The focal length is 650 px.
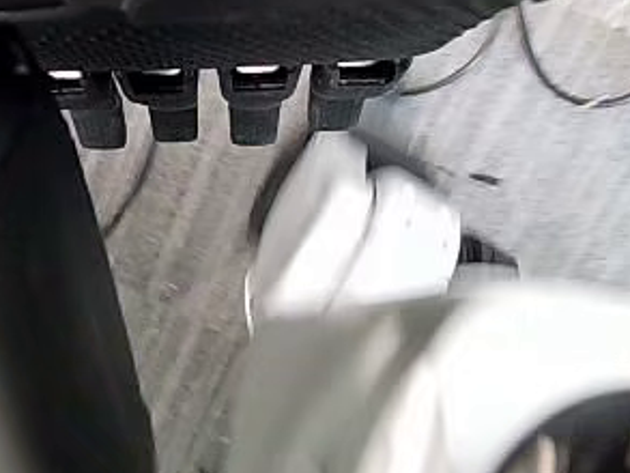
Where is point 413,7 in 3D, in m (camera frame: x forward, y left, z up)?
(0.068, -0.009, 0.023)

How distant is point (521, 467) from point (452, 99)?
55.1 centimetres

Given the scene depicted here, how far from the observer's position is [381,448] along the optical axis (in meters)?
0.118

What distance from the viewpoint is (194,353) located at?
2.236ft

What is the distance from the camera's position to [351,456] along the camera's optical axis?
12.4 cm

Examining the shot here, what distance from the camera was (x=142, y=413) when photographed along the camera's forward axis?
0.075 m

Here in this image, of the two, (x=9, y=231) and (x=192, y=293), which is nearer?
(x=9, y=231)

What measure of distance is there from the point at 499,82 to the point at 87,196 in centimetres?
59.3

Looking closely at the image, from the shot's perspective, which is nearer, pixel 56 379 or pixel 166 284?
pixel 56 379

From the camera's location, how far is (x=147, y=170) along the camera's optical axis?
648 mm

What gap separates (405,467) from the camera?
0.375 feet

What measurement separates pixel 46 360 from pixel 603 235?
25.60 inches

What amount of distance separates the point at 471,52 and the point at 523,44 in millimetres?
42

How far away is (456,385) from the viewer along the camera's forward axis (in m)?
0.120

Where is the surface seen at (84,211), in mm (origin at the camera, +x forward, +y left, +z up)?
(64, 23, 3)

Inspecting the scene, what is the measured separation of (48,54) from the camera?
72mm

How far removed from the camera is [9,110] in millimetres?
52

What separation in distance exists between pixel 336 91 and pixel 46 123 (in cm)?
6.8

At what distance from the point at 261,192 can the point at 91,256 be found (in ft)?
1.913

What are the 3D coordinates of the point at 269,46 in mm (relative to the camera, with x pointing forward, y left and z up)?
(78, 6, 23)

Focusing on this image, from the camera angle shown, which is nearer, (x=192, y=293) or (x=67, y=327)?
(x=67, y=327)
